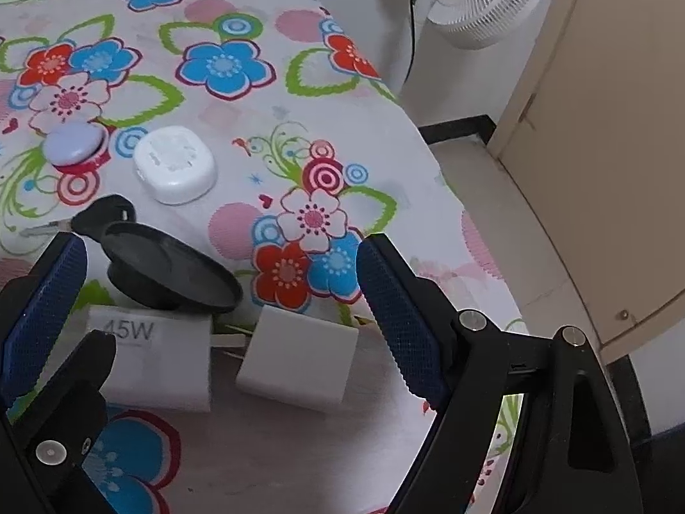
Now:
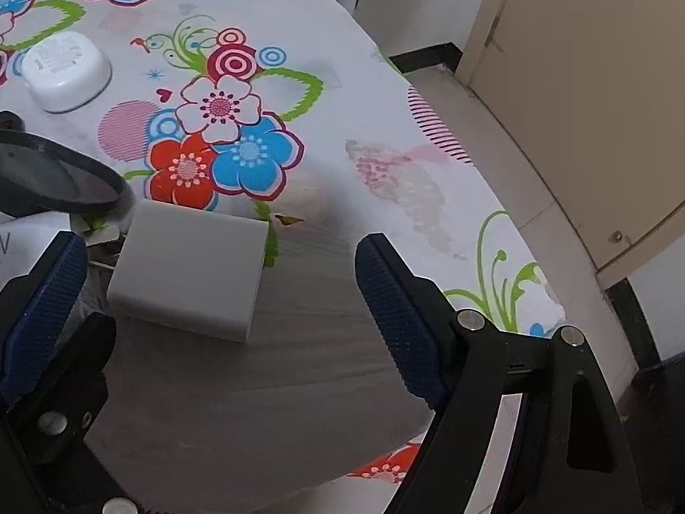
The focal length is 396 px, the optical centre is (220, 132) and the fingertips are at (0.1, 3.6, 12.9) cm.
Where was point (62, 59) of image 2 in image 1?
[178, 157]
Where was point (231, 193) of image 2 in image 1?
[321, 296]
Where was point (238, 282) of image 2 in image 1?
[335, 373]
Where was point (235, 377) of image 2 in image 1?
[319, 437]
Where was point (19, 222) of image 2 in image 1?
[156, 314]
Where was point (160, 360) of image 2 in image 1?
[262, 423]
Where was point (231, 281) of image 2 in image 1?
[331, 372]
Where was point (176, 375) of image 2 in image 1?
[273, 434]
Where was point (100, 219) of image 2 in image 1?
[220, 313]
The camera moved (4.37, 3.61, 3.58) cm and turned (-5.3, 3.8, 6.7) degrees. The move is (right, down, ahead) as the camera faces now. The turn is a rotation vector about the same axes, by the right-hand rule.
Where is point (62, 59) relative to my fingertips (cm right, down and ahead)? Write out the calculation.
In image 1: (178, 157)
Lens distortion: too large to triangulate
Depth ≈ 19.3 cm
Right of the camera ≈ -8.3 cm
Down from the camera ≈ -3.9 cm
From the fingertips = (right, down, depth) - fingertips = (-8.3, -3.9, 19.3) - (0.1, 3.6, 12.9) = (-8.4, -7.5, 6.4) cm
If I closed now, would that point be between the fingertips? no
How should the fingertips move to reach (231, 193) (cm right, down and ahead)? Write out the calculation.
In image 1: (321, 296)
Lens distortion: too large to triangulate
Depth ≈ 16.2 cm
Right of the camera = (x - centre x) · depth / focal length = (231 - 220) · 16.2 / 396 = 0.4 cm
Down from the camera = (y - centre y) · depth / focal length = (193 - 132) · 16.2 / 396 = 2.5 cm
From the fingertips = (right, down, depth) - fingertips = (0.4, 2.5, 16.2) - (0.1, 3.6, 12.9) = (0.3, -1.1, 3.3) cm
If I closed now, would that point be between the fingertips? no
